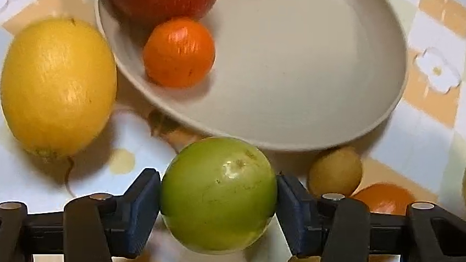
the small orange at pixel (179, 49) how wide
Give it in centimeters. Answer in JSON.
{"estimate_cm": 4}
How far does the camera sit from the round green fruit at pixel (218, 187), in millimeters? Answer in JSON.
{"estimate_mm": 123}
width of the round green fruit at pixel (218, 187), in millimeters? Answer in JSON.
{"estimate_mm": 37}
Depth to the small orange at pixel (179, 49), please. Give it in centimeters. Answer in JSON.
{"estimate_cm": 20}
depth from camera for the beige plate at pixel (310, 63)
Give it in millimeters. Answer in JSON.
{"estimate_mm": 251}
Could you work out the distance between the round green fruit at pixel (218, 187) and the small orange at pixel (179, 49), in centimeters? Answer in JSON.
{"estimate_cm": 9}
